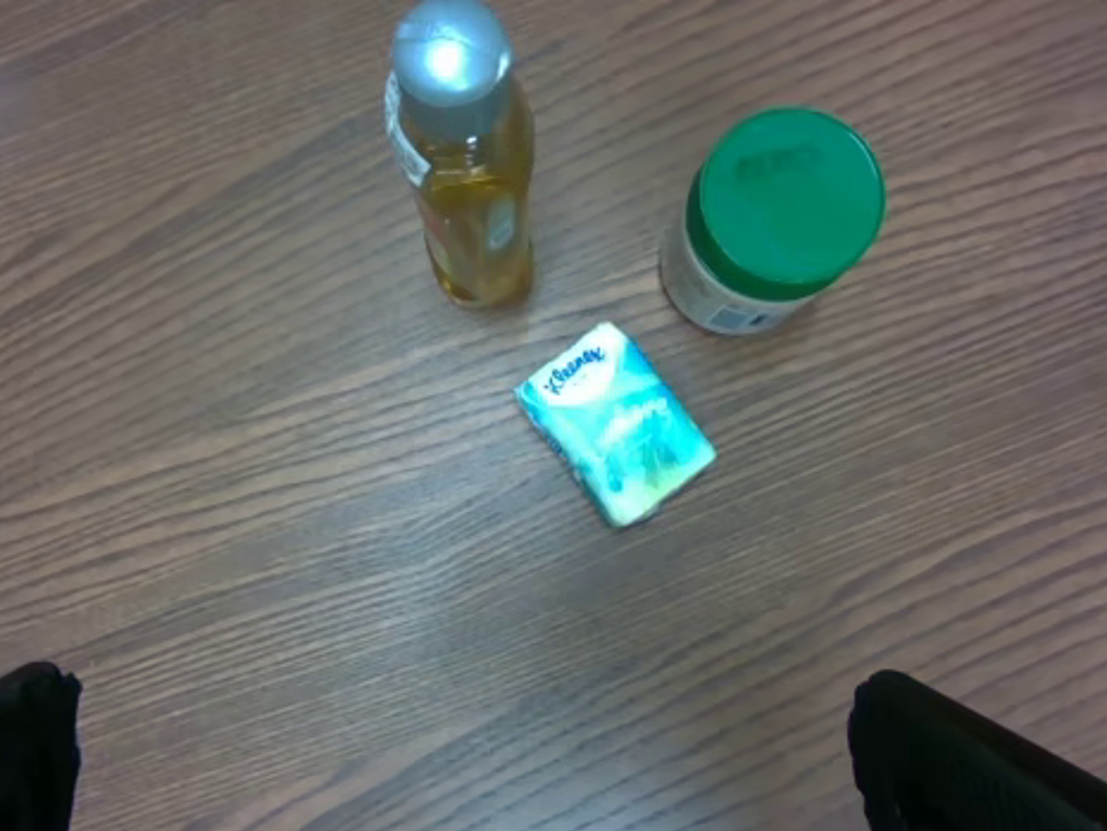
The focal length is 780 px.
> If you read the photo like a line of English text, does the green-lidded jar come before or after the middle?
after
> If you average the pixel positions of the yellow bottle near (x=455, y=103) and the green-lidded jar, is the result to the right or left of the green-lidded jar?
left
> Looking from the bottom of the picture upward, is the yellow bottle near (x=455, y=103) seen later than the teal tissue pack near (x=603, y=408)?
yes
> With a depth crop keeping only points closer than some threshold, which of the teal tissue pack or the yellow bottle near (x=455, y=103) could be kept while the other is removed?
the yellow bottle
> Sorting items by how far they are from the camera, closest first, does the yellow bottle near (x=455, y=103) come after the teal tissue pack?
no
